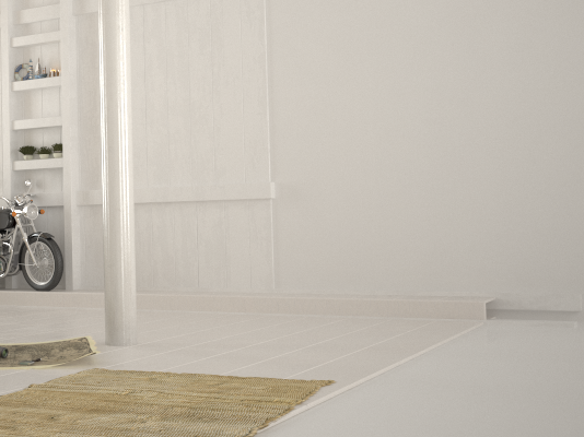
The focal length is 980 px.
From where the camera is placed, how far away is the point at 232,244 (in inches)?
413

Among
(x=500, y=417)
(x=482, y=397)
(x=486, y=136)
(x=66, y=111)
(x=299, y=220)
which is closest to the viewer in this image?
(x=500, y=417)

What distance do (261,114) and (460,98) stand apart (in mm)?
1970

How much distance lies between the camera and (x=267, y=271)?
407 inches

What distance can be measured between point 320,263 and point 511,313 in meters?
1.81

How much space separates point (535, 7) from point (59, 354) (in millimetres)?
5540

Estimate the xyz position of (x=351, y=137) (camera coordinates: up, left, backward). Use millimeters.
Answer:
(814, -572, -10053)

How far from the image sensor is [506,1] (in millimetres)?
9557

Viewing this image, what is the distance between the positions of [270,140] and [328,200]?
0.88 metres

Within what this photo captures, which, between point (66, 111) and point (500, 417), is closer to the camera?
point (500, 417)

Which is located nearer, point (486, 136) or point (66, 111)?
point (486, 136)

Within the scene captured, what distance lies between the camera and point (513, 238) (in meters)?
9.55

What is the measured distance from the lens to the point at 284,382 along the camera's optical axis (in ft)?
18.0

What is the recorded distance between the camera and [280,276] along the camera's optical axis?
1032 centimetres

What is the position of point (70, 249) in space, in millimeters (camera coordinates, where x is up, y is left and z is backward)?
(-369, 2505, -10993)

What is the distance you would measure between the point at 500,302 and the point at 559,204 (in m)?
1.01

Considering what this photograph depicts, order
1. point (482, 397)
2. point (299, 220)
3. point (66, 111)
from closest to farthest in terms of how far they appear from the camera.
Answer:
1. point (482, 397)
2. point (299, 220)
3. point (66, 111)

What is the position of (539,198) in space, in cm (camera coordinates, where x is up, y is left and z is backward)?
(19, -216, -947)

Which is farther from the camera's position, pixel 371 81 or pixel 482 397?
pixel 371 81

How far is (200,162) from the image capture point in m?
10.6

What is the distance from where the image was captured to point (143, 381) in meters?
5.46

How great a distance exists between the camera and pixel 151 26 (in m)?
10.8

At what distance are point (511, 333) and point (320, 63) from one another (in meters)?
3.38
